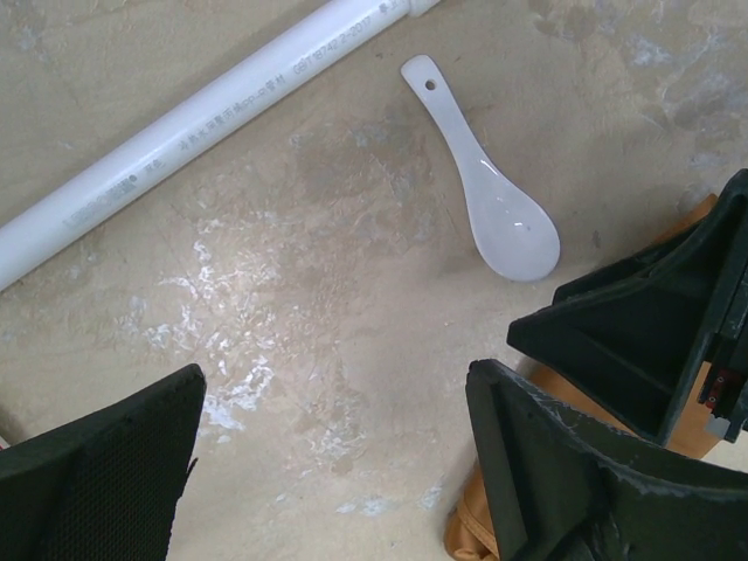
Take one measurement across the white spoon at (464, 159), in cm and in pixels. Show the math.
Actual span ≈ 14.3 cm
Edges: (402, 66), (542, 277)
Span in pixels = √((542 - 402)² + (277 - 66)²) = 253 px
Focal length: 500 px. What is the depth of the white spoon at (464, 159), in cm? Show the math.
Distance = focal length × actual span / span in pixels = 500 × 14.3 / 253 = 28.3 cm
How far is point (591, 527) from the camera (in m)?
0.08
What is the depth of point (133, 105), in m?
0.27
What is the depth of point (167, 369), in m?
0.30
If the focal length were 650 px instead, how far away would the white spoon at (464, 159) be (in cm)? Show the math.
Distance = focal length × actual span / span in pixels = 650 × 14.3 / 253 = 36.7 cm
